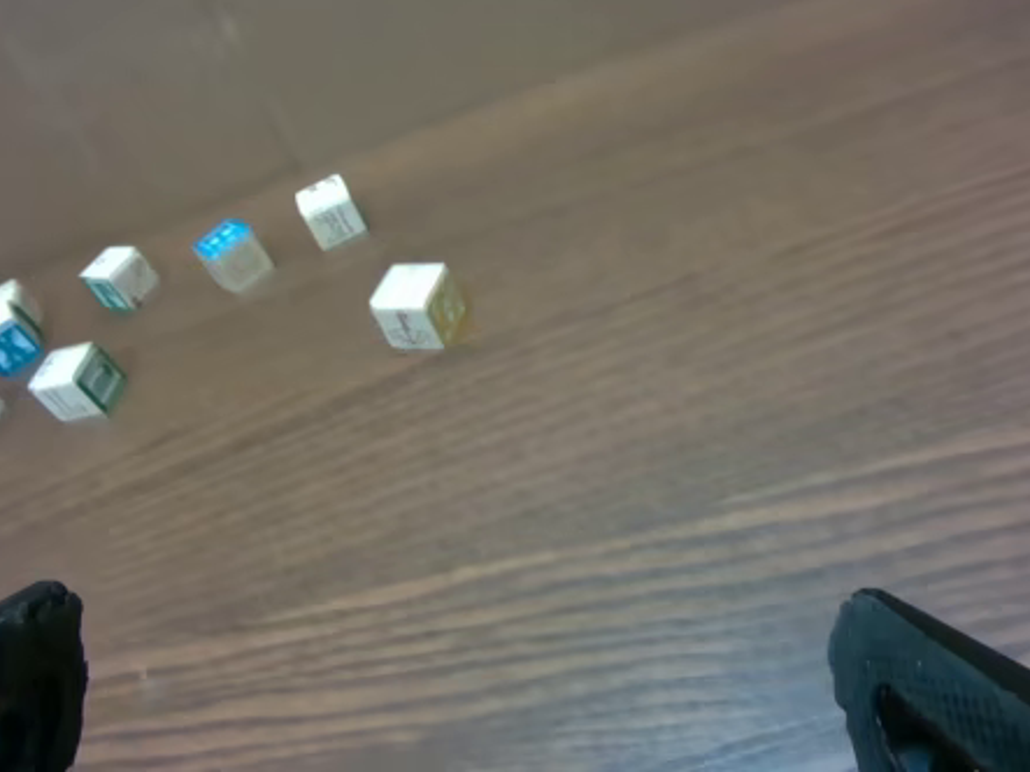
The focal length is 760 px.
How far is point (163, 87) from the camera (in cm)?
52.0
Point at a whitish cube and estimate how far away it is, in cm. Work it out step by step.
Location: (75, 384)
Edge pixels: (49, 354), (109, 413)
Apparent size = √((109 − 49)² + (413 − 354)²) = 84 px
Physical size ≈ 4.6 cm
Distance from the camera = focal length × physical size ÷ apparent size = 760 × 4.6 ÷ 84 = 41.6 cm
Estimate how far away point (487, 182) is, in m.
0.457
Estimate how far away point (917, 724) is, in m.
0.080
